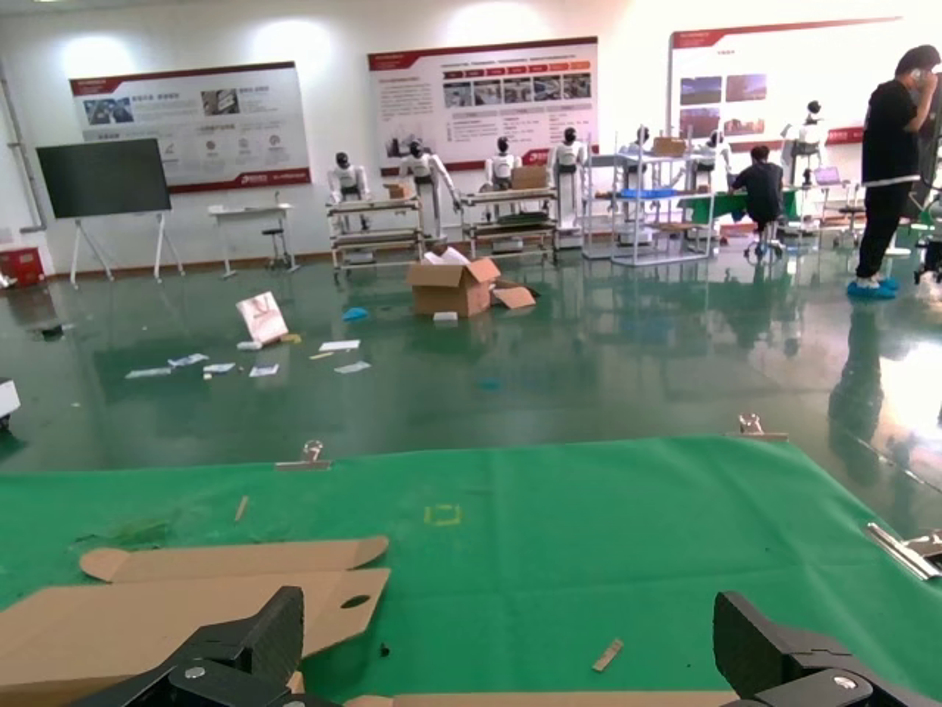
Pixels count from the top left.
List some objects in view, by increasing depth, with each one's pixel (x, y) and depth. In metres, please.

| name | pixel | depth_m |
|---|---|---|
| open brown cardboard box | [61, 645] | 0.428 |
| flattened brown cardboard box | [464, 290] | 4.373 |
| wall poster board | [746, 83] | 6.446 |
| white humanoid robot | [808, 140] | 6.488 |
| white humanoid robot | [716, 149] | 6.579 |
| wall poster board | [231, 127] | 6.615 |
| red box | [24, 265] | 6.661 |
| wall poster board | [457, 100] | 6.669 |
| white humanoid robot | [427, 170] | 6.753 |
| white humanoid robot | [565, 161] | 6.779 |
| white humanoid robot | [499, 168] | 6.806 |
| white humanoid robot | [346, 181] | 6.815 |
| white desk | [221, 214] | 6.815 |
| metal cart | [349, 252] | 6.897 |
| metal cart | [505, 237] | 6.926 |

